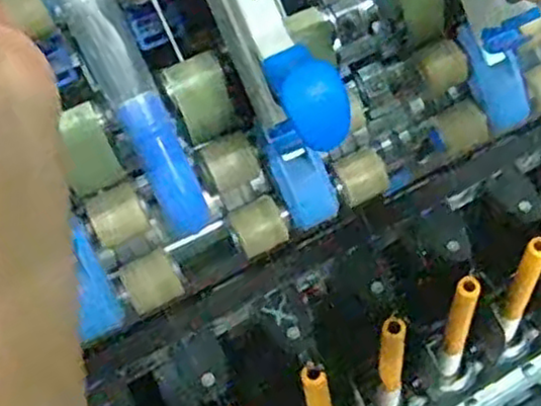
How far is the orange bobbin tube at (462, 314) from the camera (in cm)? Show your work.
Endpoints: (472, 275), (449, 353)
True size: about 7.0 cm
Apparent size = sqrt((472 - 449)^2 + (353 - 275)^2) = 81 px
Focal length: about 730 px
Distance from the camera = focal length * true size / apparent size = 730 * 7.0 / 81 = 63.1 cm
